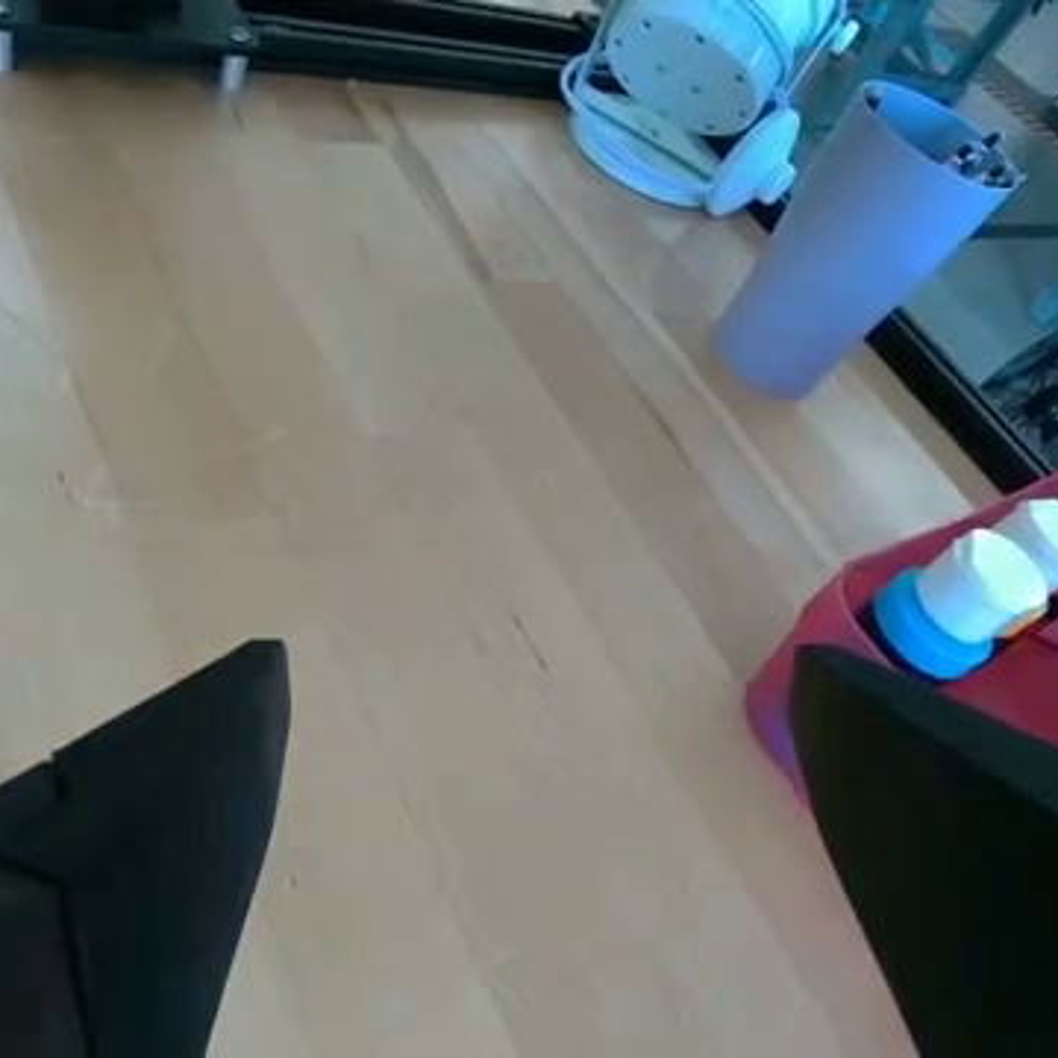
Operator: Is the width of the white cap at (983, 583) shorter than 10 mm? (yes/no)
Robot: No.
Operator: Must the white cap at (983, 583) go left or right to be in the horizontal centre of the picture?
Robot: Left.
